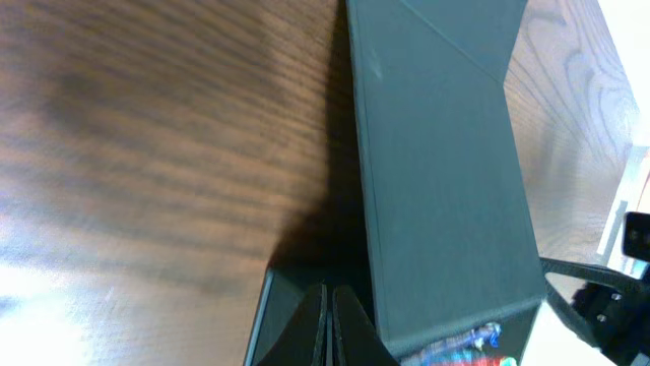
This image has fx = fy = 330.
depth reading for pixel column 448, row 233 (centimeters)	16.9
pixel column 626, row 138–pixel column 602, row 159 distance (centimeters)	16.8
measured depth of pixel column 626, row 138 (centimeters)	72.5
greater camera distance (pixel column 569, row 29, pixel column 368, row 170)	pixel column 569, row 29
